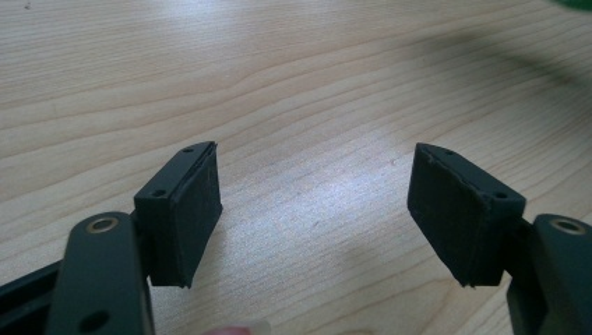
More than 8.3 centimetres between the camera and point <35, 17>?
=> Yes
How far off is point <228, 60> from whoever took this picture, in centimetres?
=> 16.0
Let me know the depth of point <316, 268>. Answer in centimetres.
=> 11.3
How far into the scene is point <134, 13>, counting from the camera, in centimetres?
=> 16.8
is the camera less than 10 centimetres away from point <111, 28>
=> No
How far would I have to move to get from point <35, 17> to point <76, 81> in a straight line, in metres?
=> 0.052
